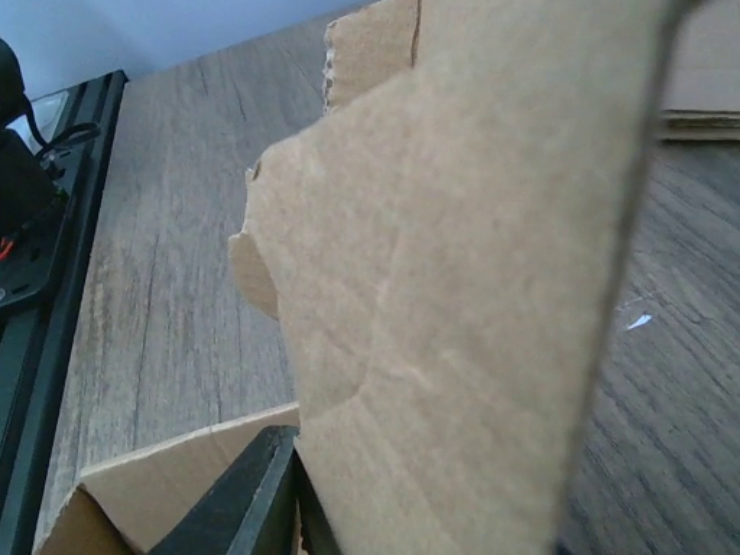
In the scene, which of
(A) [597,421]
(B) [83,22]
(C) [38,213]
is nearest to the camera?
(A) [597,421]

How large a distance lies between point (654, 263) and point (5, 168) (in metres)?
0.385

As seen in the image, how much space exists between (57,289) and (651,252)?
333mm

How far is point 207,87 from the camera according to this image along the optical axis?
20.80 inches

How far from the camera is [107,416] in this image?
262 millimetres

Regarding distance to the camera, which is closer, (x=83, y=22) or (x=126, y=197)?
(x=126, y=197)

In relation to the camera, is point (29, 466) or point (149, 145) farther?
point (149, 145)

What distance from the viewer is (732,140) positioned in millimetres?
301

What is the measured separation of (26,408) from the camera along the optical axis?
0.908 ft

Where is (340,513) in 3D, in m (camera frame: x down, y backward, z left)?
(0.033, -0.079, 0.004)

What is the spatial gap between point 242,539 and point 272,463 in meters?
0.018

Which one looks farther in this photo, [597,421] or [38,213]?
[38,213]

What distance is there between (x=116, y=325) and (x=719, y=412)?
0.932 ft

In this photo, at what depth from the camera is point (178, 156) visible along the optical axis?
1.437 ft

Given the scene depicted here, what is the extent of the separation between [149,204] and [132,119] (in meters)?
0.170

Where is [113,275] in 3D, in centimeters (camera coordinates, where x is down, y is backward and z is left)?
(-0.1, -34.3, 15.9)

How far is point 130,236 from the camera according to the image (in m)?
0.370

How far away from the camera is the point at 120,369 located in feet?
0.930

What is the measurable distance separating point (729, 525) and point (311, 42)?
1.676 ft

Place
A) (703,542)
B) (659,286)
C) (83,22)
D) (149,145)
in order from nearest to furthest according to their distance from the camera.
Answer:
(703,542) < (659,286) < (149,145) < (83,22)

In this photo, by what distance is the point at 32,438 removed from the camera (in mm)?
260

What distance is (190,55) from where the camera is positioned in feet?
2.120

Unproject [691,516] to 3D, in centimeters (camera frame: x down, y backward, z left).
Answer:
(7.4, -18.0, -9.9)
